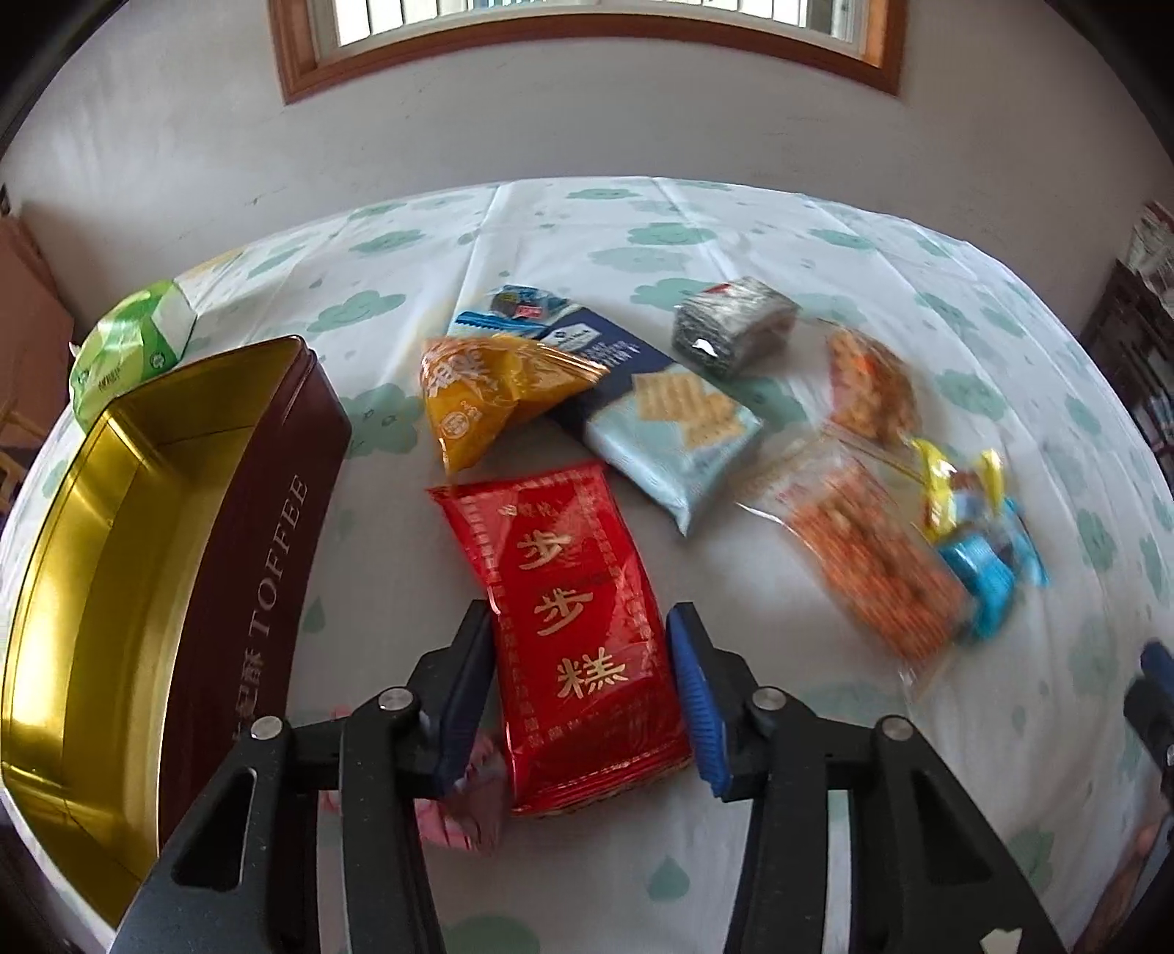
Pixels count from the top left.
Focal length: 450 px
Scanning the picture left to right like English text, which would you reach first, the blue cracker pack or the pink wrapper?
Answer:
The pink wrapper.
If you stood facing the lens, would the orange packet seen at (485, 388) be on your right compared to the grey packet seen at (734, 322)?
Answer:
Yes.
Would the grey packet seen at (734, 322) lead if the grey packet seen at (734, 322) and the pink wrapper got reeled in toward the camera together?
Answer:
No.
Which word wrongly describes where the pink wrapper is relative to the grey packet seen at (734, 322), right or left?
Answer:
Right.
If this photo were flipped upside down, would the grey packet seen at (734, 322) appear above the pink wrapper?
Answer:
No.
Suppose the picture is drawn on a screen starting at its bottom row. Which shows up first, the blue cracker pack or the red snack packet seen at (580, 632)?
Answer:
The red snack packet.
